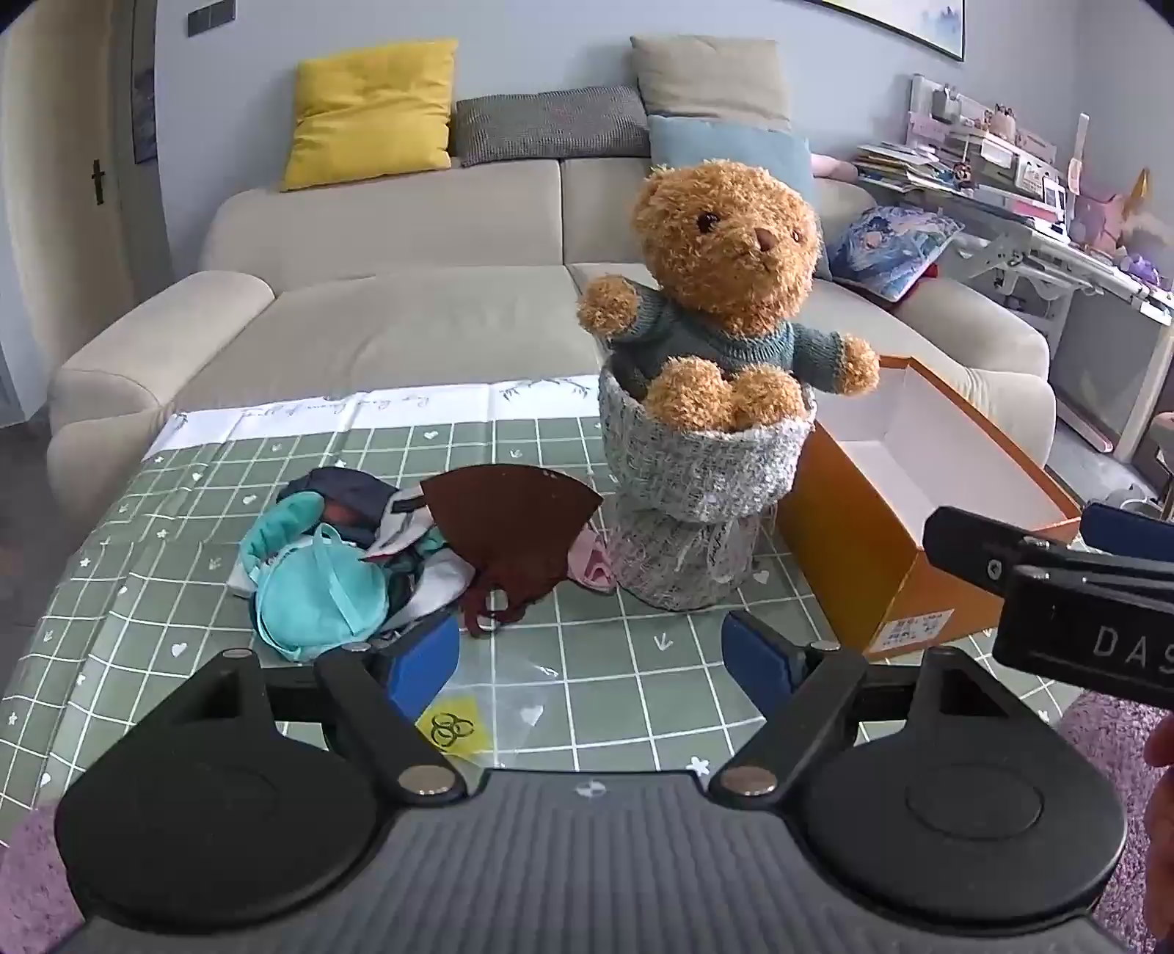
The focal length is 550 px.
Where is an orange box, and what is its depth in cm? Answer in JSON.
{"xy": [890, 455], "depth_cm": 56.8}
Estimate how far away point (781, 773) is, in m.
0.060
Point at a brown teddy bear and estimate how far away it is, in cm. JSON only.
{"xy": [698, 362], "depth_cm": 28.6}
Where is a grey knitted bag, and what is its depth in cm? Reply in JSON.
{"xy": [687, 505], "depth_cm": 31.7}
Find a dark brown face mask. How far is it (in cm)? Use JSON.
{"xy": [511, 521], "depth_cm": 40.0}
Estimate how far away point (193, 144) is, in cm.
102.3
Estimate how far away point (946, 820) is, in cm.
4.4
